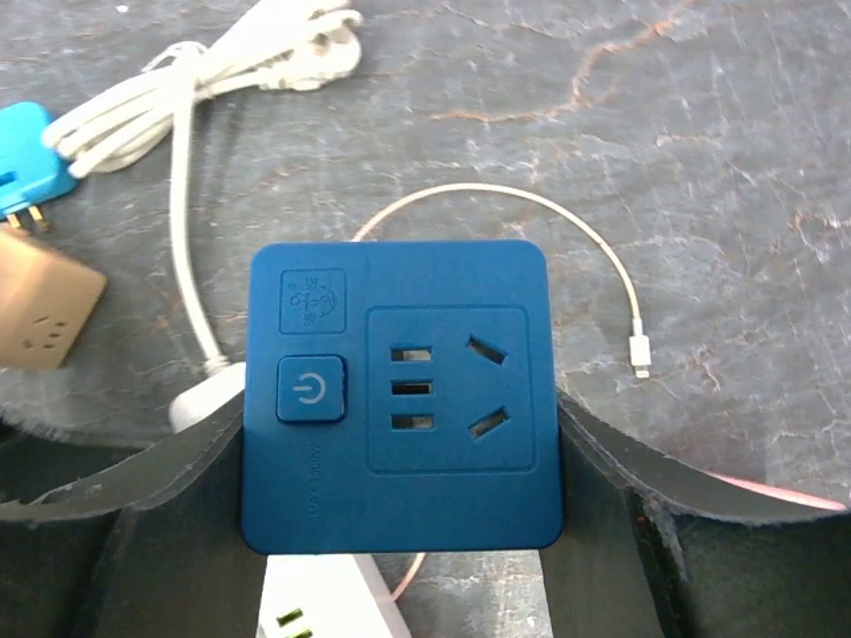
If a robot mixed up left and right and fetched what it thought was the left one of the tan cube adapter at (0, 298) and the dark blue plug adapter at (399, 444) in this image, which would it bring, the tan cube adapter at (0, 298) or the dark blue plug adapter at (399, 444)? the dark blue plug adapter
Which direction would be a mistaken instruction for sliding from the blue cube plug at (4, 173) over to the dark blue plug adapter at (399, 444) in this image, left or right? left
If you kept only the pixel columns with index above width / 2, would the tan cube adapter at (0, 298) still be visible? no
Suppose a lens blur is added that grows stronger with distance from the camera. Which of the blue cube plug or the dark blue plug adapter at (399, 444) would be less blurred? the dark blue plug adapter
To make the tan cube adapter at (0, 298) as far from the camera as the dark blue plug adapter at (399, 444), which way would the tan cube adapter at (0, 298) need to move, toward the camera or away from the camera? toward the camera
Would rotating the camera to the left push the blue cube plug further from the centre of view? no
